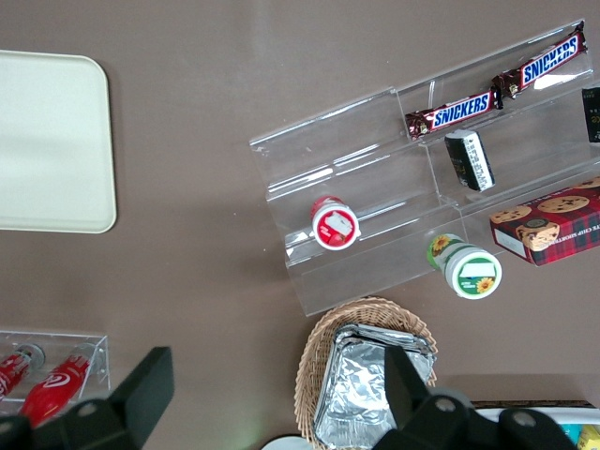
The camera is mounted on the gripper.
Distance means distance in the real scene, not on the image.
Input: what is distance between the point at (404, 142) and the point at (253, 369)
Roughly is fine.
Output: The distance is about 46 centimeters.
Input: From this vantage point, how far off is the point at (231, 425)? Roughly is fine.
Output: It's roughly 68 centimeters from the lens.
Input: Do you think the point at (253, 369) or the point at (506, 192) is closer to the camera?
Output: The point at (506, 192) is in front.
Input: Compute the depth of the point at (467, 307) in camera coordinates. Roughly is fine.
Output: Its depth is about 64 centimeters.
Input: Please estimate how far the point at (467, 307) lies from the point at (506, 192). Roughly is fine.
Output: I get 22 centimeters.
Input: Could you check if the point at (365, 362) is closer to the camera than 100 centimeters?
Output: Yes
